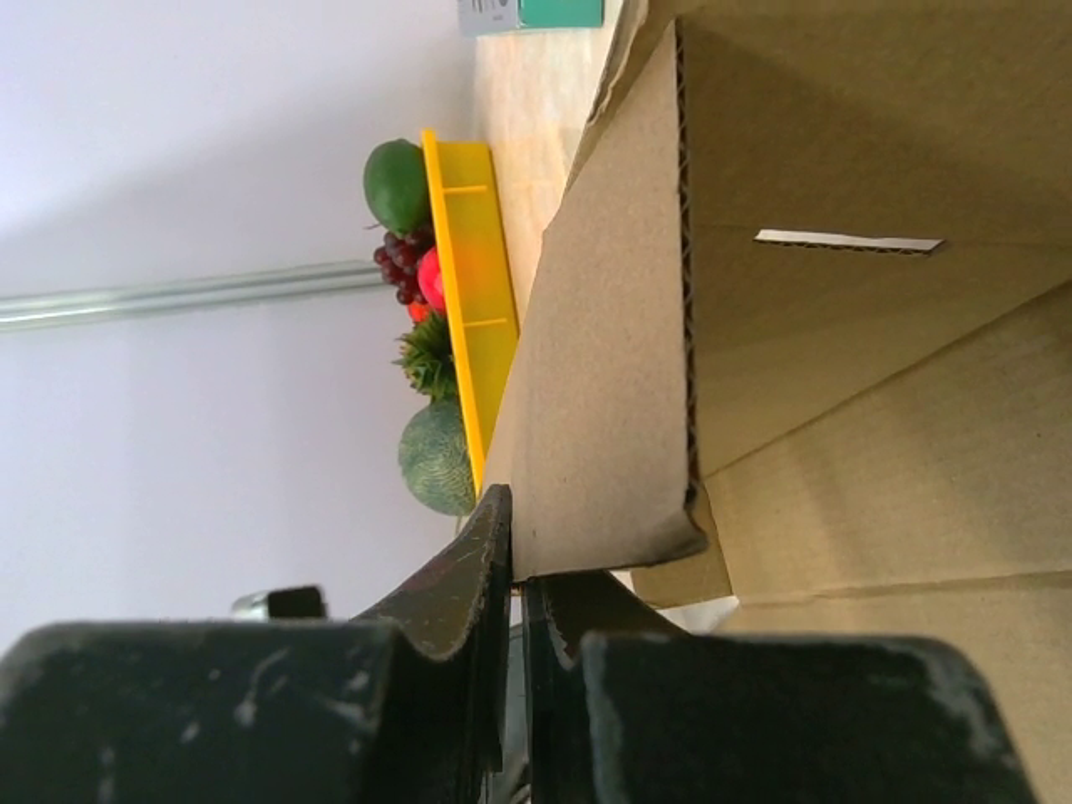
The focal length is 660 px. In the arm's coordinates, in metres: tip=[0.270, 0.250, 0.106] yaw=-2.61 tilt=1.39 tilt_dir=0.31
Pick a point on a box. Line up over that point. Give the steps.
Box: pixel (828, 402)
Going straight down, the gripper lands at: (883, 447)
Offset right in the image: about -0.020 m
Offset up in the image: about 0.000 m
Image right, in the arm's axes = (cos(yaw), sin(yaw)) = (cos(-2.61), sin(-2.61)) = (-0.862, -0.507)
Image up, in the arm's axes = (-sin(yaw), cos(yaw)) = (0.507, -0.862)
Move = offset right * image right + offset up * image up = -0.020 * (-0.862, -0.507) + 0.000 * (0.507, -0.862) = (0.017, 0.010) m
Goal = tip + move = (0.270, 0.250) + (0.017, 0.010) = (0.287, 0.260) m
Length of the move = sqrt(0.017^2 + 0.010^2) = 0.01972 m
Lined up already (within 0.02 m)? 0.01972 < 0.02, so yes
